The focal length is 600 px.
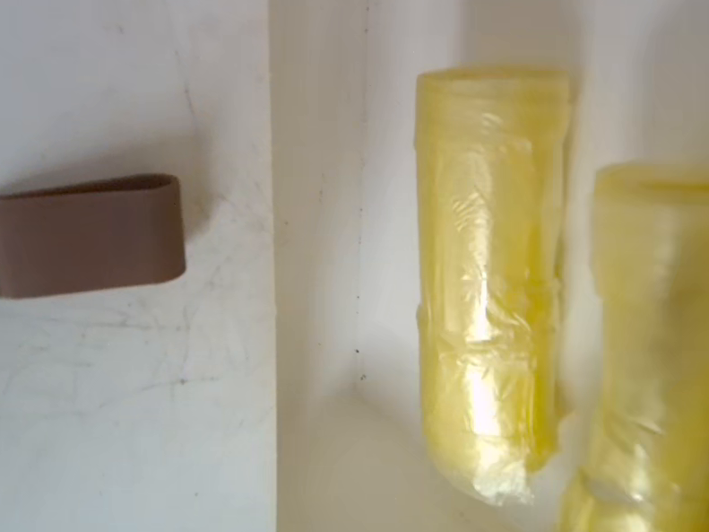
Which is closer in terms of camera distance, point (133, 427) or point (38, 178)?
point (38, 178)

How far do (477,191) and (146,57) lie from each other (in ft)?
0.262

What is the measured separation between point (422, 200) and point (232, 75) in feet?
0.191

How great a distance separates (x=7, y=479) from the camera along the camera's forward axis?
0.137 meters

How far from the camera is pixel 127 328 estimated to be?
0.141 metres

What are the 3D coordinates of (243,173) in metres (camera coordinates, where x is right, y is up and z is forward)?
(-0.026, 0.021, 0.144)

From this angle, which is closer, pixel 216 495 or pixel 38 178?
pixel 38 178

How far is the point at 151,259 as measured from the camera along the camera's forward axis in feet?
0.416

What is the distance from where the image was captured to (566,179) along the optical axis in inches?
6.07

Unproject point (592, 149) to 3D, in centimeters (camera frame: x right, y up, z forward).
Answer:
(6.0, 2.7, 14.7)

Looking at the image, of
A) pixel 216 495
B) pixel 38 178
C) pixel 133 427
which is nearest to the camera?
pixel 38 178

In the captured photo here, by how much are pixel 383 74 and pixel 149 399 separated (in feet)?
0.374

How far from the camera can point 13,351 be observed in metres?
0.128

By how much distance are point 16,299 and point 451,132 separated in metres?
0.101

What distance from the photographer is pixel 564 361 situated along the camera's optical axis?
6.59 inches

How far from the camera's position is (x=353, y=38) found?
0.189 metres

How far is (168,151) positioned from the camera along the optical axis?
0.433 feet

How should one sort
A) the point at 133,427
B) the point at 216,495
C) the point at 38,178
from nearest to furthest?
the point at 38,178 < the point at 133,427 < the point at 216,495

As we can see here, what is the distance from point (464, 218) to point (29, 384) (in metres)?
0.104

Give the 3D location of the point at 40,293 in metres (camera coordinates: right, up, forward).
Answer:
(-0.061, -0.005, 0.121)

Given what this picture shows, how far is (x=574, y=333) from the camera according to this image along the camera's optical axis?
6.44 inches

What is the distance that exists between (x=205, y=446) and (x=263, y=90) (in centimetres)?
8.9
